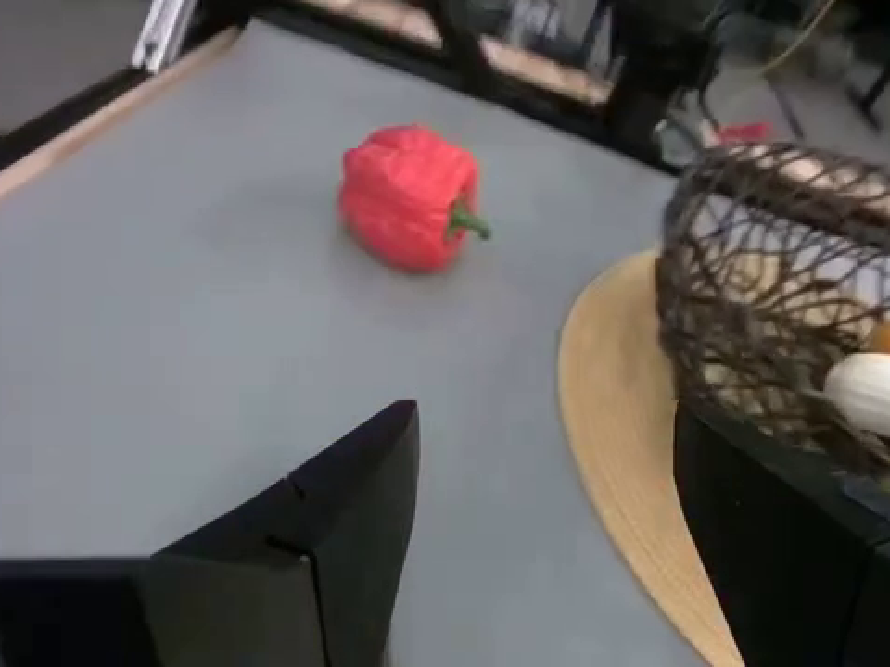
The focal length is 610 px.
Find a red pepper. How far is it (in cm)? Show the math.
Location: (408, 175)
Edge pixels: (396, 126), (424, 269)
Apparent size = √((424 - 396)² + (269 - 126)²) = 146 px
True size ≈ 8.4 cm
Distance from the camera = focal length × true size / apparent size = 610 × 8.4 / 146 = 35.1 cm
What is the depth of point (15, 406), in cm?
23.8
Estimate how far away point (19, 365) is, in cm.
25.0
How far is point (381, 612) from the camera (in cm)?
8.2
